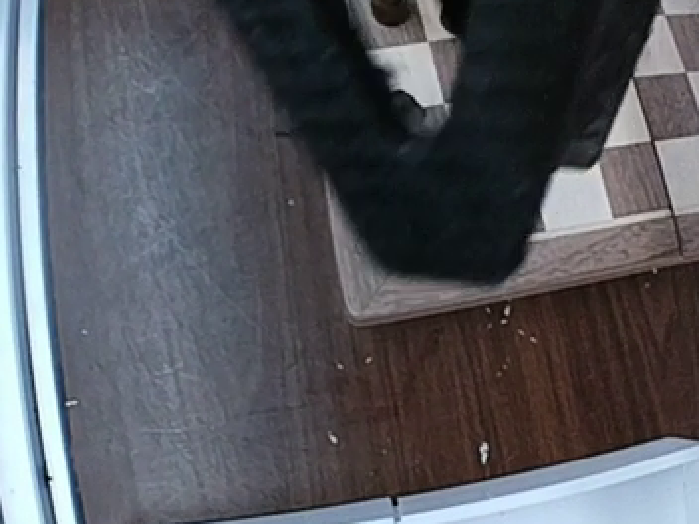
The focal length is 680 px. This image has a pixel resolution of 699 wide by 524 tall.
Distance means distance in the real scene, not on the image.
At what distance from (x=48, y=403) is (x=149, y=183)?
0.113 m

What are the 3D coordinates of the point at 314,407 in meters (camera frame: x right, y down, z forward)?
(-0.015, 0.062, 0.281)

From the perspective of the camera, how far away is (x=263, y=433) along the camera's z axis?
0.918 ft

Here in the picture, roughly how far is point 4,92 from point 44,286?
10.8cm

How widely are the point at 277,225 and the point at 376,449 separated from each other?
10.6cm

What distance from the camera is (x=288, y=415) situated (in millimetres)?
281

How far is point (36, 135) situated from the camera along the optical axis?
1.010 feet

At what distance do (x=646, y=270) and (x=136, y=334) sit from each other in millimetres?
230

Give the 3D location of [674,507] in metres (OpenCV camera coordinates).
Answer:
(0.145, 0.108, 0.263)

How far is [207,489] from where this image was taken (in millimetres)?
276

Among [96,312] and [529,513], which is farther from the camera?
[96,312]

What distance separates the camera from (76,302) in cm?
29.3

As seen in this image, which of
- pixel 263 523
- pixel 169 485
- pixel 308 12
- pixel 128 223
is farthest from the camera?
pixel 128 223

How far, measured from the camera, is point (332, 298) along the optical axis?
0.288 meters

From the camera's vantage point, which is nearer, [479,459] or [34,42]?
[479,459]

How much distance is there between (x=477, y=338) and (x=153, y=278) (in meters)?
0.144

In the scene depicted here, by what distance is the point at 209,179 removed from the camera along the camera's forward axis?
30.0cm

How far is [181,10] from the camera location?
0.316m

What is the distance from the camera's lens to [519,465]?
27.3 cm

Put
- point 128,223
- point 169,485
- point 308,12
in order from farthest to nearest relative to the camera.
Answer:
point 128,223 → point 169,485 → point 308,12

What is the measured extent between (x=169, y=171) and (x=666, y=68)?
232mm

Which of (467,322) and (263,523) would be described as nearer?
(263,523)

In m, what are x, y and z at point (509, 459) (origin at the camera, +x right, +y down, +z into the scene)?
(0.068, 0.084, 0.274)
